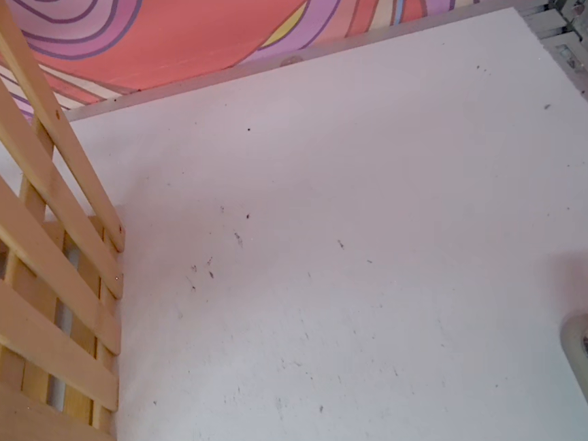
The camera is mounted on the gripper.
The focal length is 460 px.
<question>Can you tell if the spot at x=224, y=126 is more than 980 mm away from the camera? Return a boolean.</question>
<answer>False</answer>
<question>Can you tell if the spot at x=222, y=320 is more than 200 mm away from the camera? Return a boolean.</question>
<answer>True</answer>
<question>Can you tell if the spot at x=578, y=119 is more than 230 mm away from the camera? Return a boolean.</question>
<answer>True</answer>
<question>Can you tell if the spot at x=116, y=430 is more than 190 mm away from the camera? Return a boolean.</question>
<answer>True</answer>
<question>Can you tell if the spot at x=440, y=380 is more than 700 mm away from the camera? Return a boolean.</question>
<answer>False</answer>
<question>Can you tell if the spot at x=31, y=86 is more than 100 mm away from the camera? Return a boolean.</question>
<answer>True</answer>
